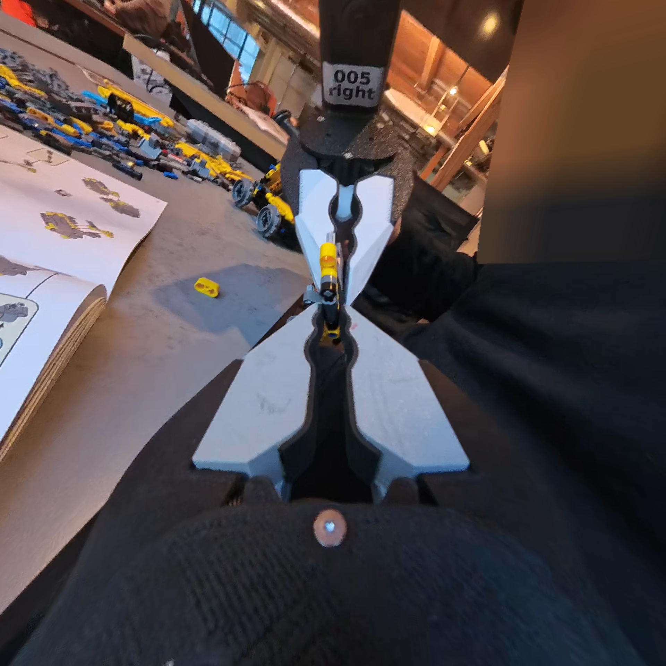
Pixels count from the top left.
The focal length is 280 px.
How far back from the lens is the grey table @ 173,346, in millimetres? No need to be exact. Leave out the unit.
145
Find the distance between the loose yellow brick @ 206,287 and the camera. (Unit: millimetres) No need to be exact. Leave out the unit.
192
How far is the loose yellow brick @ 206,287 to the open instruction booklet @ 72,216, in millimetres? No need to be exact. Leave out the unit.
78
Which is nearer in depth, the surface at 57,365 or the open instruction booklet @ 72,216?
surface at 57,365
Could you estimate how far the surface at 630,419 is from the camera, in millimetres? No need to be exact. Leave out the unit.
113
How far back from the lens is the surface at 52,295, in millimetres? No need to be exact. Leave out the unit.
94
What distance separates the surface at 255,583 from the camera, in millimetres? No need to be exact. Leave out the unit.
43
